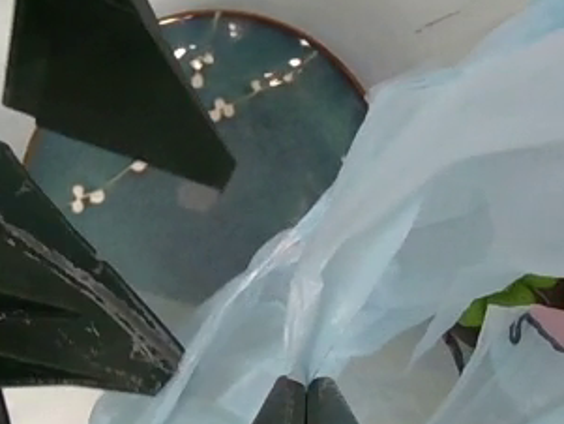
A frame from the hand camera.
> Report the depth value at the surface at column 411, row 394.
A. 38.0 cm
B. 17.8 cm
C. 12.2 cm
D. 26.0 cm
A.
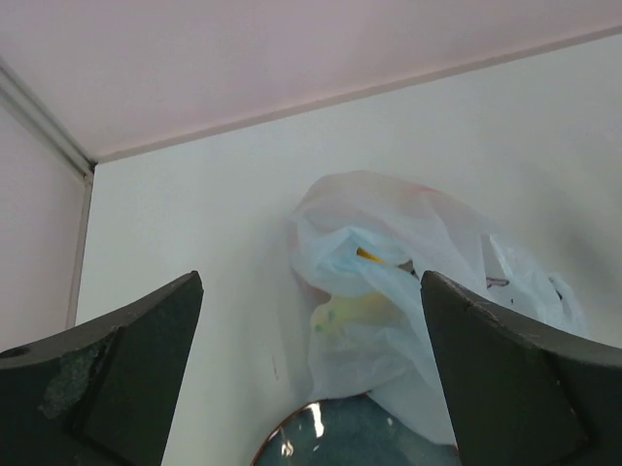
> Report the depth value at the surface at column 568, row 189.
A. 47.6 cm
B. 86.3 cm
A.
